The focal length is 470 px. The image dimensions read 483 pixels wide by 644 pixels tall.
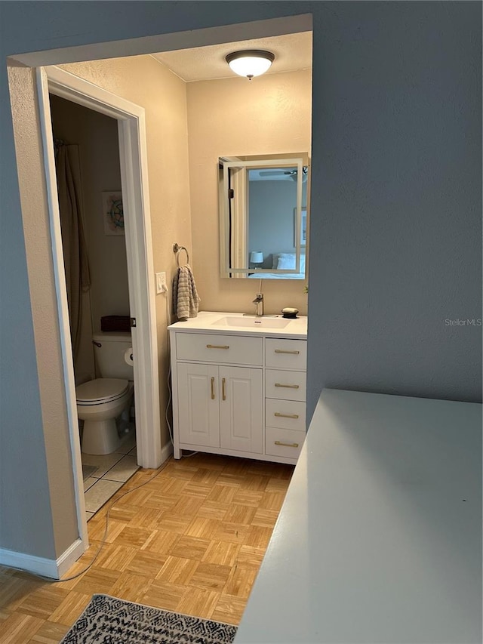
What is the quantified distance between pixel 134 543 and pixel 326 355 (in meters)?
1.44

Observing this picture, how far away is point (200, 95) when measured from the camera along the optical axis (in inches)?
120

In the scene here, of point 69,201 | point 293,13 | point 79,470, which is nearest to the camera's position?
point 293,13

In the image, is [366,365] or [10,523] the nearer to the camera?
[366,365]

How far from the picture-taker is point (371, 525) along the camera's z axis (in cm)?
80

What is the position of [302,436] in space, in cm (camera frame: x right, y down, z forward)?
(35, 66, 271)

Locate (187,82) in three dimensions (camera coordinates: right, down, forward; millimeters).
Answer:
(-350, -1552, 3037)

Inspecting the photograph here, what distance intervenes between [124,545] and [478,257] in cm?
194

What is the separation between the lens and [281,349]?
8.71ft

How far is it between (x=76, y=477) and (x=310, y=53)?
2.47 metres

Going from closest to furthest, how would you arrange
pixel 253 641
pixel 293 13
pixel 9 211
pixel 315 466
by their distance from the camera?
pixel 253 641 < pixel 315 466 < pixel 293 13 < pixel 9 211

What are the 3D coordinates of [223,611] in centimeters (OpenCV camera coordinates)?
(-7, 111, 180)

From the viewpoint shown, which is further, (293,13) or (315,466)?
(293,13)

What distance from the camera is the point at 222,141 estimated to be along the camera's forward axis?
10.0 ft

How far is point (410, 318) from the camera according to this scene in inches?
52.4

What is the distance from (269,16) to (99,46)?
56 centimetres

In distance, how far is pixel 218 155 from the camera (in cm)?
308

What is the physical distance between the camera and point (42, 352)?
1.83 meters

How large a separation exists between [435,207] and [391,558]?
0.90 metres

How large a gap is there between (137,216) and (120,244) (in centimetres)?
84

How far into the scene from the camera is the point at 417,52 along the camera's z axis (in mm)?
1199

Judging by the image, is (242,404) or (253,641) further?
(242,404)

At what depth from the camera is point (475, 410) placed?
125 centimetres
